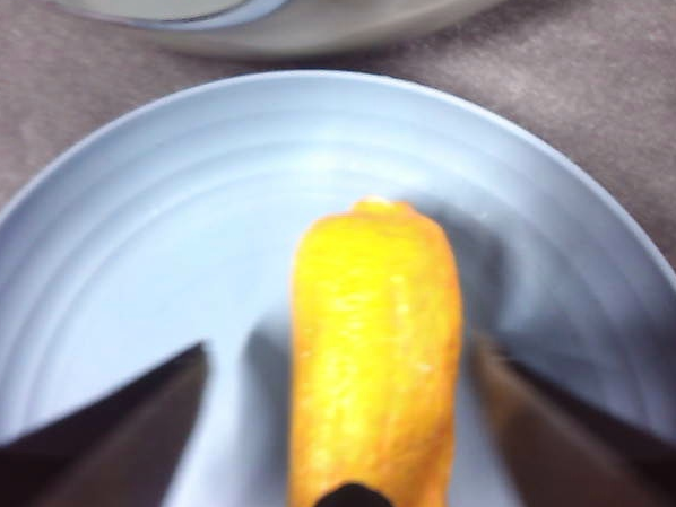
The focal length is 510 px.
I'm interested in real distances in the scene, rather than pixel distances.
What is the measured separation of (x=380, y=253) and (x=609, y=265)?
0.190 feet

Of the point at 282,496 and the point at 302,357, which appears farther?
the point at 302,357

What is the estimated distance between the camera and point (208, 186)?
0.498ft

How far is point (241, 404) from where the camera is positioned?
14.1 cm

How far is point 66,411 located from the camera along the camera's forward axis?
0.488 feet

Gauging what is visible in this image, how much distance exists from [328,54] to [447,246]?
0.07m

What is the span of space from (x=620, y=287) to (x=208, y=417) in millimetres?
111

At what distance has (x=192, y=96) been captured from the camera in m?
0.14

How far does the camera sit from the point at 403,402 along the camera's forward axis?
0.10 m

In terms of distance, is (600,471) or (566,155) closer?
(600,471)

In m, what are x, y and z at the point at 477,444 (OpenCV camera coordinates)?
(0.035, 0.048, 0.129)

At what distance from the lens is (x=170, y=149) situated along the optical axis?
0.15m

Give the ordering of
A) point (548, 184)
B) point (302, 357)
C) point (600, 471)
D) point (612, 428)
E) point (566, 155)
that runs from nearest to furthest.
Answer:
point (600, 471) < point (612, 428) < point (302, 357) < point (548, 184) < point (566, 155)

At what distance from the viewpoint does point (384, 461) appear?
92mm

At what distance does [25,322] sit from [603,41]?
0.19 meters

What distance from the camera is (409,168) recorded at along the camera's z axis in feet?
0.46

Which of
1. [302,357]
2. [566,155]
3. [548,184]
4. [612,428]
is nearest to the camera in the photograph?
[612,428]

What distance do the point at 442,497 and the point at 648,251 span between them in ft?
0.27

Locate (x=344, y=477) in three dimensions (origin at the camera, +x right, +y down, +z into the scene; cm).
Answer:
(0.1, 4.0, 9.1)

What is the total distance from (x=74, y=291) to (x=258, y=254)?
5.6 cm

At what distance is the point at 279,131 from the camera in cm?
14.6

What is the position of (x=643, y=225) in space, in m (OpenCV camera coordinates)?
(0.083, -0.008, 0.138)

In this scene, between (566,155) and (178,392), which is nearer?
(178,392)
